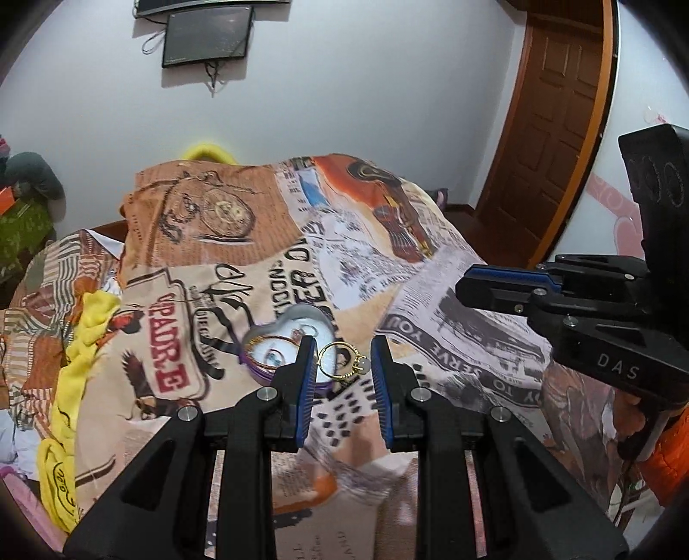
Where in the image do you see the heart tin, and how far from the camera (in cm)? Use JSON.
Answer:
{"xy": [297, 317], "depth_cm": 28.8}

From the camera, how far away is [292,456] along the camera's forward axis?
0.621 feet

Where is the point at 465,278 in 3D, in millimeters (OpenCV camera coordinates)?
(66, 0, 136)

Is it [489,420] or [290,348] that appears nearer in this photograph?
[489,420]

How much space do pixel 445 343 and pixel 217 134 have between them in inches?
51.90

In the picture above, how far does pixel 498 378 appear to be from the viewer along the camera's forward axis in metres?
0.233

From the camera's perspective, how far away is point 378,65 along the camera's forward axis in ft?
3.589

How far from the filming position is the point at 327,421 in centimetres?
22.4

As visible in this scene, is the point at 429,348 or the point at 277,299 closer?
the point at 429,348

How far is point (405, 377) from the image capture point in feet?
0.293

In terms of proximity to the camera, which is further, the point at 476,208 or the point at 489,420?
the point at 476,208

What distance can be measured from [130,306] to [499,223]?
2.249 m

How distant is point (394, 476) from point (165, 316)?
0.292 meters

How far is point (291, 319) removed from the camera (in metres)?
0.286

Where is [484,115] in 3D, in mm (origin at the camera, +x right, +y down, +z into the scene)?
(1076, -1248, 1555)

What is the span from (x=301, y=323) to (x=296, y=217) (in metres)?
0.370

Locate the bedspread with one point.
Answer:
[452,276]

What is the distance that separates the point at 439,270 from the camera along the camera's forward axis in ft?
1.306

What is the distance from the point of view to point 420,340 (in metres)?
0.266
